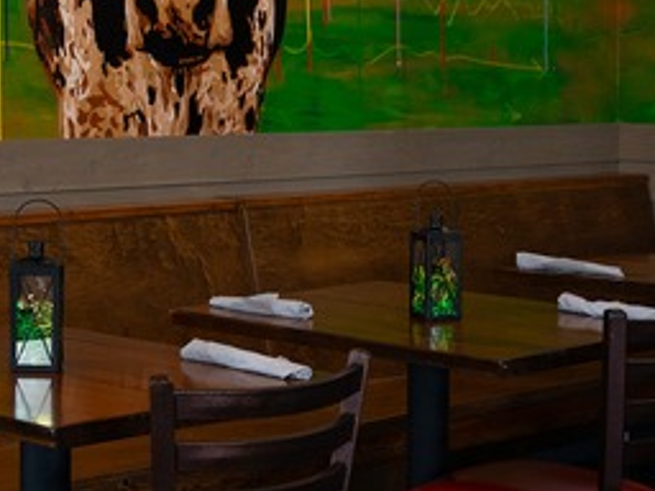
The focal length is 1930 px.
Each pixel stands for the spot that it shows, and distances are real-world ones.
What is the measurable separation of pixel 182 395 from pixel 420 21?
11.3 ft

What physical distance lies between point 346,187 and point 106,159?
989mm

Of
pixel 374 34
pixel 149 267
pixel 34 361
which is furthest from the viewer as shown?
pixel 374 34

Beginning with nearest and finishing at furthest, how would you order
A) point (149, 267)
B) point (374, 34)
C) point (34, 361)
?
point (34, 361)
point (149, 267)
point (374, 34)

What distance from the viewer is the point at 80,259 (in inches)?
184

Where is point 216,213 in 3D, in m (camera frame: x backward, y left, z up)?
(-5.11, 0.30, 0.08)

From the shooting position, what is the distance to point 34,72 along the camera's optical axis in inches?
193

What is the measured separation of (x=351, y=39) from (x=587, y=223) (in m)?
1.08

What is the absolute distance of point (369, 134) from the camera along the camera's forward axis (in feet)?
19.2

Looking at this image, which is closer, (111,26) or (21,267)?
(21,267)

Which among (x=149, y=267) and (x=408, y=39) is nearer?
(x=149, y=267)

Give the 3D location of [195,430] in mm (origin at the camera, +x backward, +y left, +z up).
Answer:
(-4389, 300, -421)

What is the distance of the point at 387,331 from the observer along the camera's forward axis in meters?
3.92

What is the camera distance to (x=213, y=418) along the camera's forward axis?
2.87 metres

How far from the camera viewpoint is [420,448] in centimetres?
409

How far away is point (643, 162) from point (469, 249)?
4.11ft

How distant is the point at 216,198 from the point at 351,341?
1553 mm

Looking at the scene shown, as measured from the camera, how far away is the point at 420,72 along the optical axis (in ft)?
20.1

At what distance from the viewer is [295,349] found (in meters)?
5.27

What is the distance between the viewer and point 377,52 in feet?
19.6

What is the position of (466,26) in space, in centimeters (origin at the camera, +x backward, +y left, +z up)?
(-631, -45, 71)

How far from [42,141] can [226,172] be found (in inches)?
26.5
